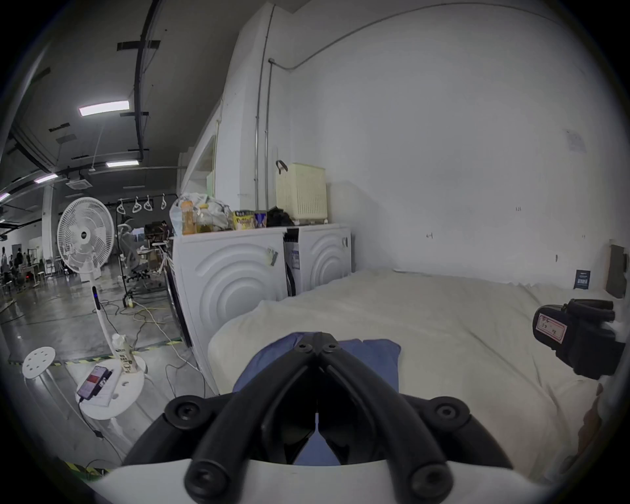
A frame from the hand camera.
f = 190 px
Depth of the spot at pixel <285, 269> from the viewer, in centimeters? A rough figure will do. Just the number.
101
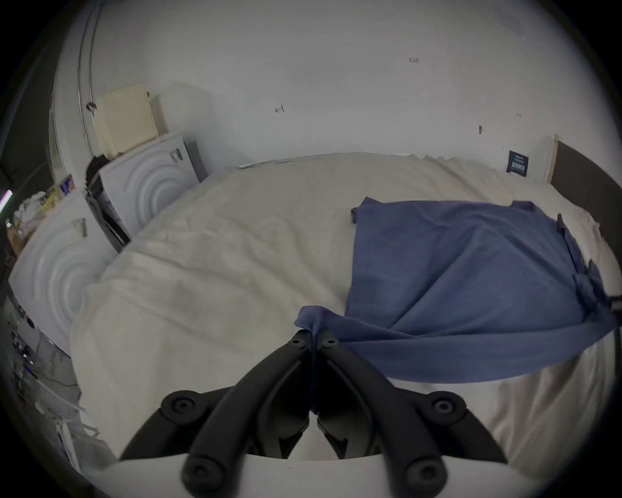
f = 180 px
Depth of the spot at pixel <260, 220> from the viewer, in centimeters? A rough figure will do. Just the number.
37
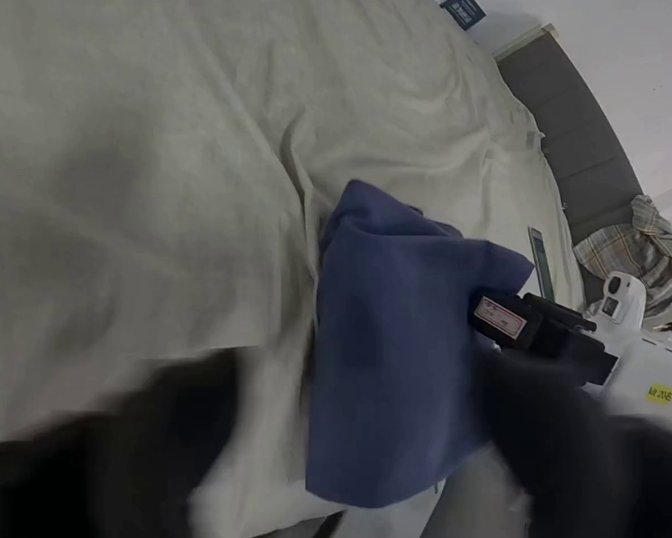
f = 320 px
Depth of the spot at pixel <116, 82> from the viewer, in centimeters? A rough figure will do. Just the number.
13
